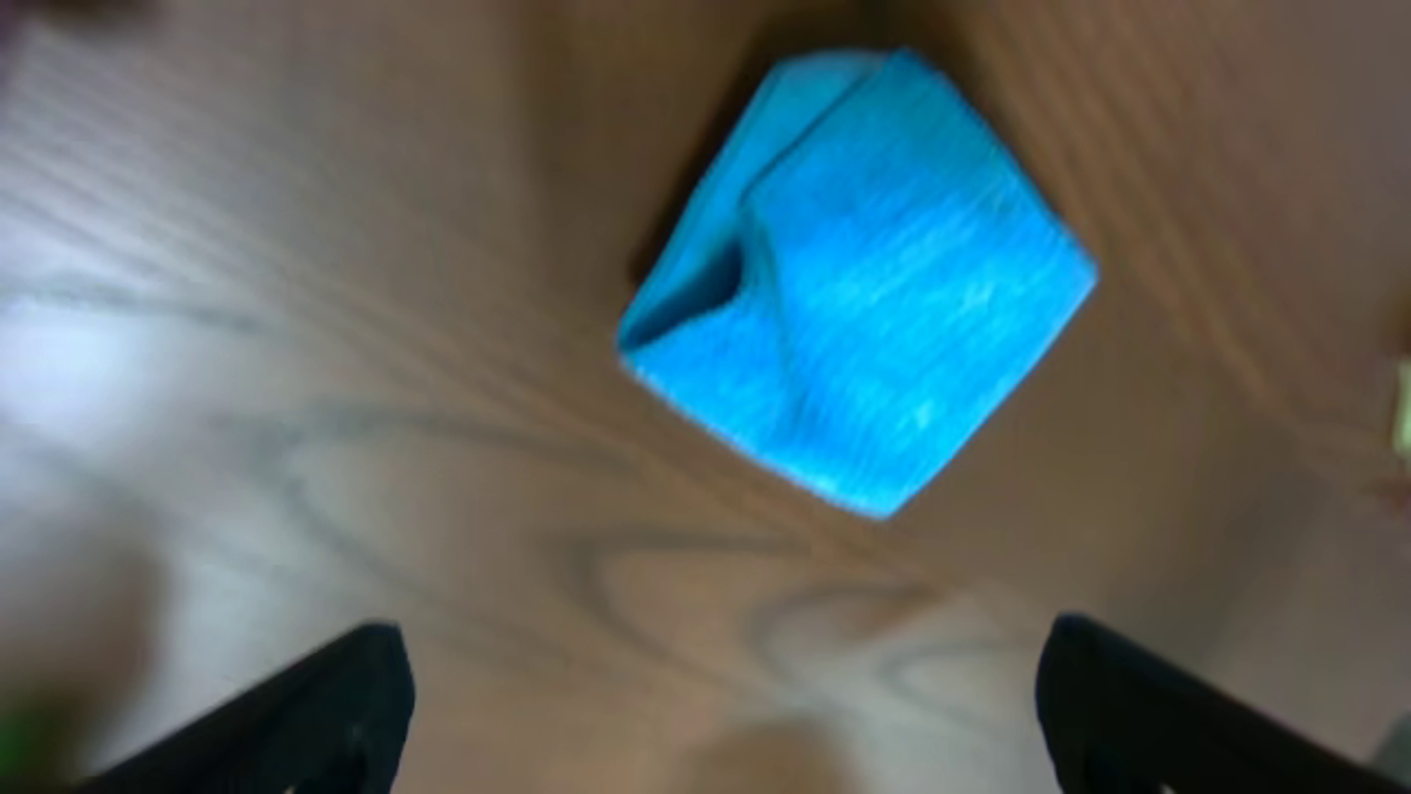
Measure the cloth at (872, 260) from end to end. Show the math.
Real size ≈ 12.3 cm
Opposite edges: (737, 447), (977, 117)
Size in pixels = √((977 - 737)² + (447 - 117)²) = 408 px
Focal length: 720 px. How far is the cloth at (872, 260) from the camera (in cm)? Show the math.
Depth = focal length · real size / size in pixels = 720 · 12.3 / 408 = 21.7 cm
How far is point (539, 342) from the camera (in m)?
0.24
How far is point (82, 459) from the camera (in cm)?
20.0
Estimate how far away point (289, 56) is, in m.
0.18
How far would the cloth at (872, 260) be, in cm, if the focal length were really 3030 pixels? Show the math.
Depth = focal length · real size / size in pixels = 3030 · 12.3 / 408 = 91.3 cm
